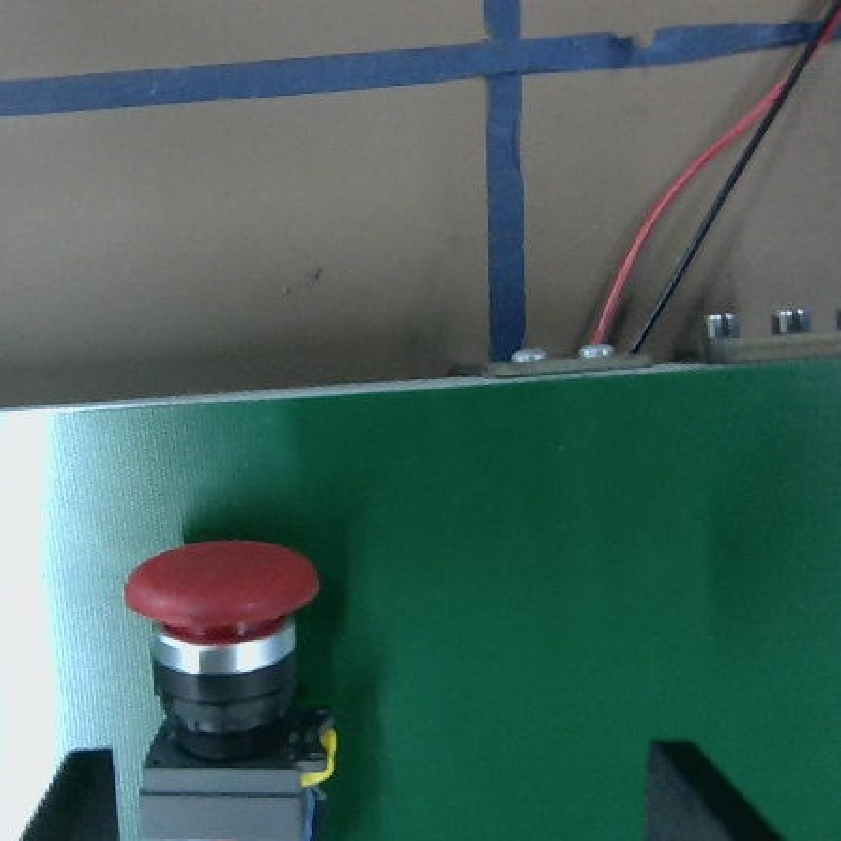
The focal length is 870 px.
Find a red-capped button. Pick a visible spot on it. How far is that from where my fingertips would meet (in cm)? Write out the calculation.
Where the fingertips would meet: at (375, 764), depth ~ 16.0 cm
Red-capped button: at (209, 590), depth ~ 17.2 cm
Forward = object depth - fingertip depth = 17.2 - 16.0 = 1.2 cm
Right of the fingertips ~ -3.2 cm
Down from the fingertips ~ -3.0 cm
Total distance = sqrt(forward**2 + right**2 + down**2) = sqrt(1.2**2 + (-3.2)**2 + (-3.0)**2) = 4.5 cm
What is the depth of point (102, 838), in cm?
13.8
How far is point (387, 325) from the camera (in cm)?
25.9
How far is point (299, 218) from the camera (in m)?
0.258
